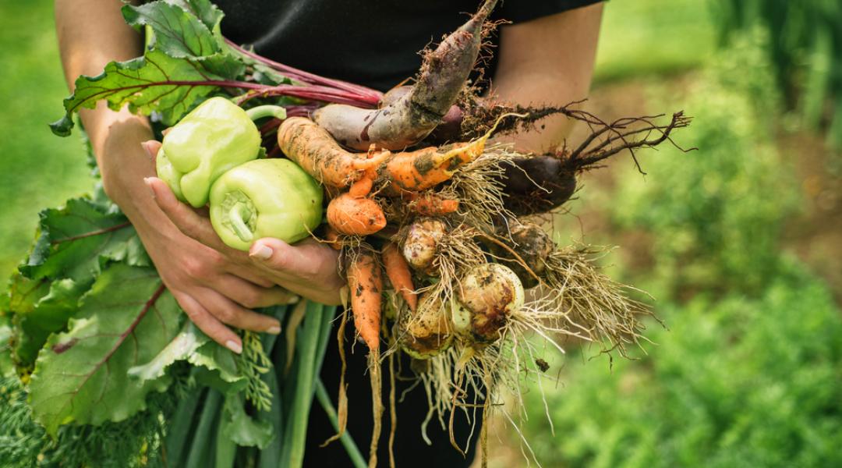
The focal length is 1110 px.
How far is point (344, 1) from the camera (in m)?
0.857
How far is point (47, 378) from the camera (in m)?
0.861
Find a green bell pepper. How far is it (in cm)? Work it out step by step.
Location: (209, 147)
Endpoints: (167, 182), (276, 106)
Size in the image = sqrt((276 - 167)**2 + (182 - 106)**2) = 133 px
True size ~ 9.4 cm
Depth = focal length * true size / size in the image = 1110 * 9.4 / 133 = 78.5 cm
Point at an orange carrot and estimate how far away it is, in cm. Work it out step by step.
Location: (374, 162)
Endpoints: (281, 149), (478, 156)
Size in the image = sqrt((478 - 281)**2 + (156 - 149)**2) = 197 px
True size ~ 14.0 cm
Depth = focal length * true size / size in the image = 1110 * 14.0 / 197 = 78.9 cm
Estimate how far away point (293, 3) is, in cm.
87.0
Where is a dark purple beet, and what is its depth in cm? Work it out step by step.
Location: (537, 184)
Endpoints: (504, 190), (575, 178)
Size in the image = sqrt((575 - 504)**2 + (190 - 178)**2) = 72 px
True size ~ 5.5 cm
Depth = focal length * true size / size in the image = 1110 * 5.5 / 72 = 84.8 cm
